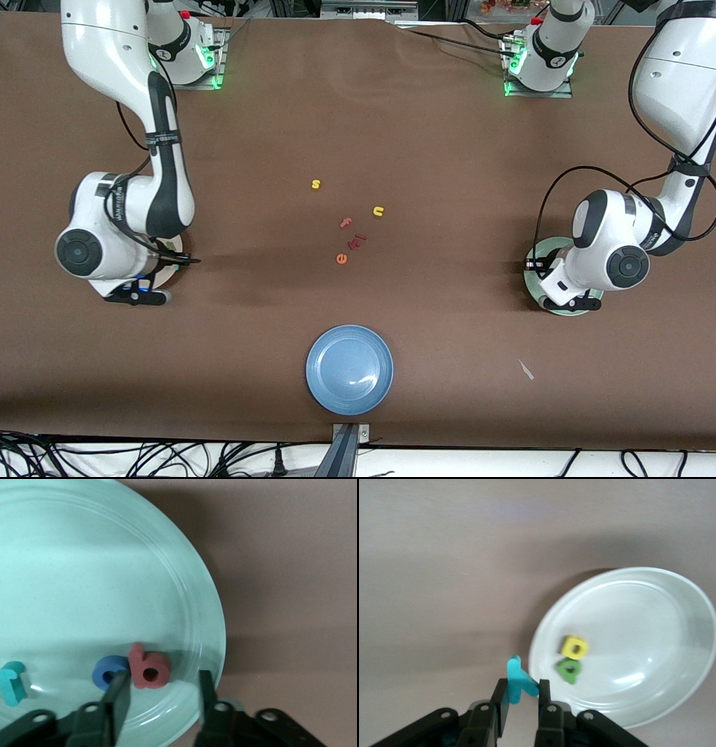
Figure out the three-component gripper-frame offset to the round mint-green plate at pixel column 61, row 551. 0.057m to the left / 0.081m up / 0.005m back
